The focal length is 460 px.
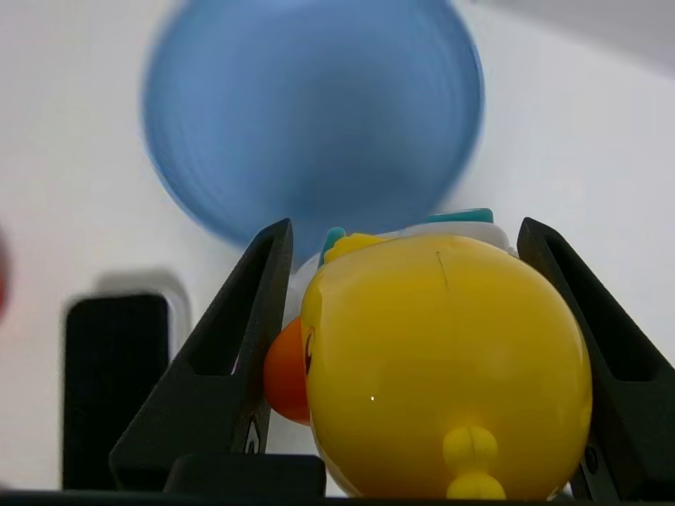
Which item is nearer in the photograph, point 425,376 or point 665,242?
point 425,376

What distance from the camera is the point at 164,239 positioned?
0.955 feet

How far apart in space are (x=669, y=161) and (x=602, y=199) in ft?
0.17

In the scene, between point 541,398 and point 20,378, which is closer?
point 541,398

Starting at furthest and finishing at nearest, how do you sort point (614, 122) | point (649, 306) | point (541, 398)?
point (614, 122), point (649, 306), point (541, 398)

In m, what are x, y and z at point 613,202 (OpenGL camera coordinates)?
(0.174, 0.032, -0.276)

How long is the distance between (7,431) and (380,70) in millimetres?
316

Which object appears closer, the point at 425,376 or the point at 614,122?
the point at 425,376

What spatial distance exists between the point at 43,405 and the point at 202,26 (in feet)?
0.82

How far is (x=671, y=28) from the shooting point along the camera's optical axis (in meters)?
0.29

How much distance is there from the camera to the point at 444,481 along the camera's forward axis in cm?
6.4

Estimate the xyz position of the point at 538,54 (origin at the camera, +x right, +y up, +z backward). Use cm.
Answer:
(13.5, 13.3, -29.6)

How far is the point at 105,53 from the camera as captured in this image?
318mm

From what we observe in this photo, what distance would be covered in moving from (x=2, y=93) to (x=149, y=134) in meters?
0.13

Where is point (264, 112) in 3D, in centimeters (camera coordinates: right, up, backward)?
(-4.6, 9.0, -29.7)

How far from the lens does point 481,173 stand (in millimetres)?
285

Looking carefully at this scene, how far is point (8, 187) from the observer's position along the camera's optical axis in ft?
1.00

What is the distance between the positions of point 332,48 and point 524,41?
0.422ft

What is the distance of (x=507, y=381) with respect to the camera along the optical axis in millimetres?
66

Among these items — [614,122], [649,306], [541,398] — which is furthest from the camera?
[614,122]

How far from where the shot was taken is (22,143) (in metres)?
0.31

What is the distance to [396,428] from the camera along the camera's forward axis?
0.07 meters

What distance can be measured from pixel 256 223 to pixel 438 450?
0.23 metres
